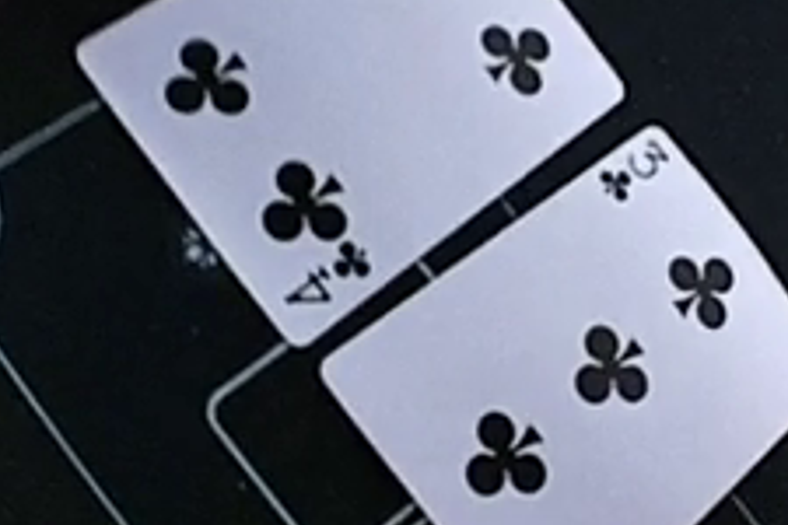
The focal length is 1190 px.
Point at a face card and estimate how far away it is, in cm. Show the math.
Pixel: (614, 358)
Endpoints: (488, 245), (698, 521)
Size in pixels = √((698 − 488)² + (521 − 245)²) = 347 px
Real size ≈ 6.1 cm
Depth = focal length × real size / size in pixels = 1190 × 6.1 / 347 = 20.9 cm
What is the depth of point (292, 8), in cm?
20.5
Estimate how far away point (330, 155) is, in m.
0.20
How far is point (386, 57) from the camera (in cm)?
20.9
